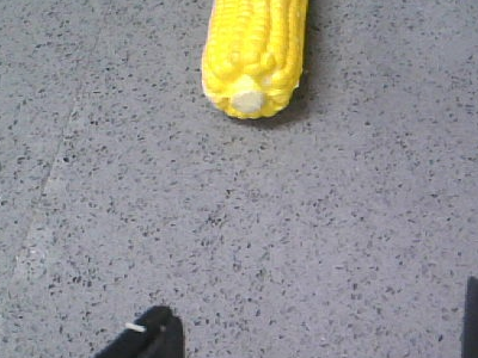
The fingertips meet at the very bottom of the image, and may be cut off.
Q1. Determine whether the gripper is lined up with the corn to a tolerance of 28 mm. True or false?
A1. false

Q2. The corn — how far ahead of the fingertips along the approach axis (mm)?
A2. approximately 180 mm

